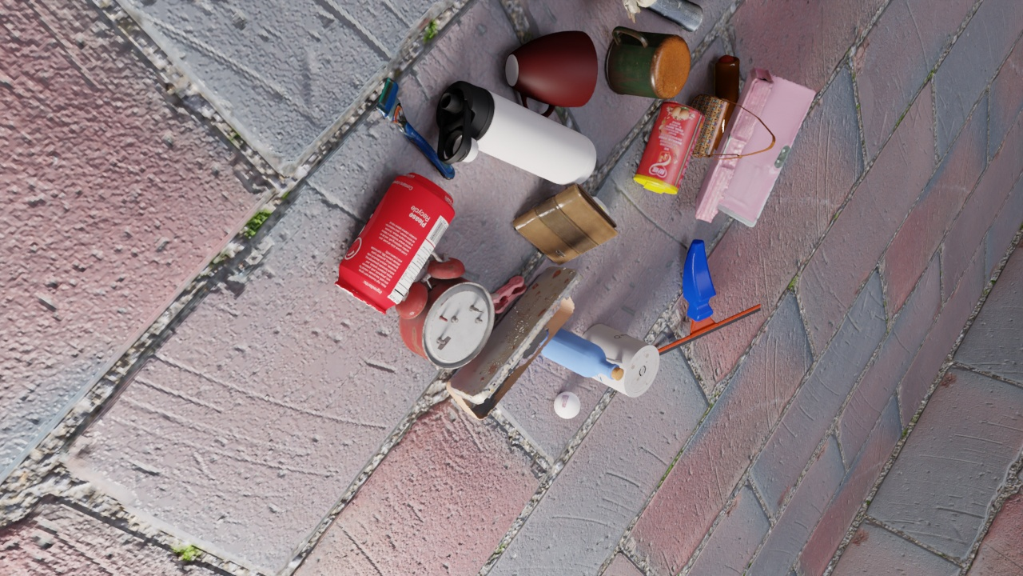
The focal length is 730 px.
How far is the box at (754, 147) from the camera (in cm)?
112.8
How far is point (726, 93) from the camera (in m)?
1.14
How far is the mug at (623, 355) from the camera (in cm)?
110.2
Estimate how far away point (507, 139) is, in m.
0.82
